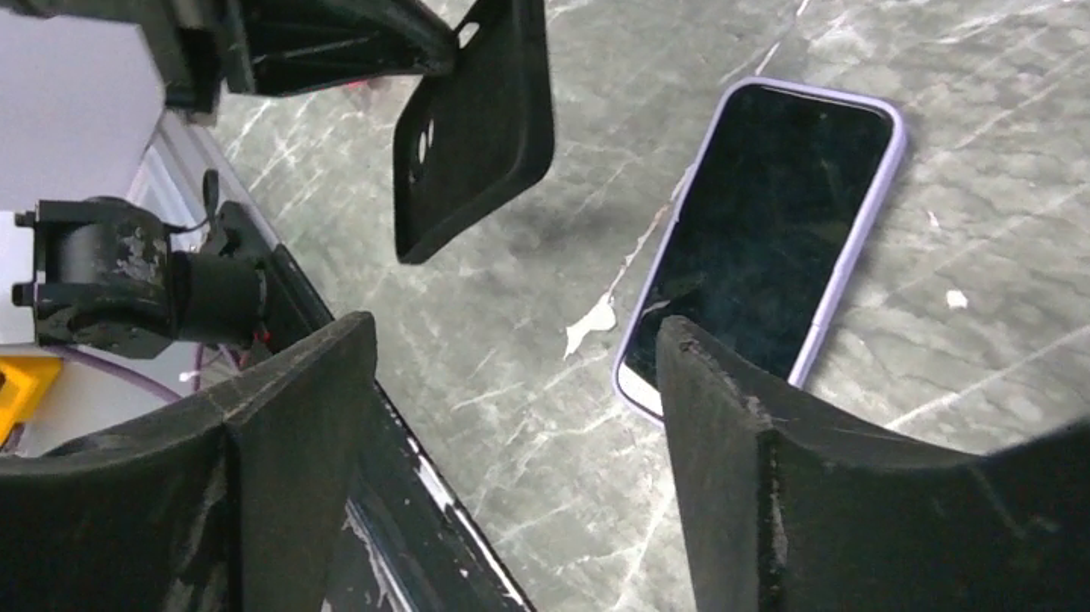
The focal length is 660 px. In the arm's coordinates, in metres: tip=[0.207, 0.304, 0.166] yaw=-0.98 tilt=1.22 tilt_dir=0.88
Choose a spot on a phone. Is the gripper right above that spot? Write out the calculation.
Phone: at (796, 164)
Where the gripper would land: (763, 365)
Error right in the picture ≈ 0.025 m
Error up in the picture ≈ 0.076 m
Picture right, in the arm's axes = (cos(yaw), sin(yaw)) = (cos(-0.98), sin(-0.98)) = (0.557, -0.830)
Picture up, in the arm's axes = (-sin(yaw), cos(yaw)) = (0.830, 0.557)
Move = error right × picture right + error up × picture up = 0.025 × (0.557, -0.830) + 0.076 × (0.830, 0.557) = (0.077, 0.022) m
Goal = tip + move = (0.207, 0.304) + (0.077, 0.022) = (0.284, 0.326) m
Length of the move = √(0.077² + 0.022²) = 0.080 m
Lined up (within 0.02 m)? 0.080 ≥ 0.02, so no
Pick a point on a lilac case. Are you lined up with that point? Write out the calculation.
Lilac case: at (826, 96)
Where the gripper would land: (763, 365)
Error right in the picture ≈ 0.039 m
Error up in the picture ≈ 0.101 m
Picture right, in the arm's axes = (cos(yaw), sin(yaw)) = (cos(-0.98), sin(-0.98)) = (0.557, -0.830)
Picture up, in the arm's axes = (-sin(yaw), cos(yaw)) = (0.830, 0.557)
Move = error right × picture right + error up × picture up = 0.039 × (0.557, -0.830) + 0.101 × (0.830, 0.557) = (0.106, 0.024) m
Goal = tip + move = (0.207, 0.304) + (0.106, 0.024) = (0.313, 0.328) m
Length of the move = √(0.106² + 0.024²) = 0.109 m
Lined up (within 0.02 m)? 0.109 ≥ 0.02, so no
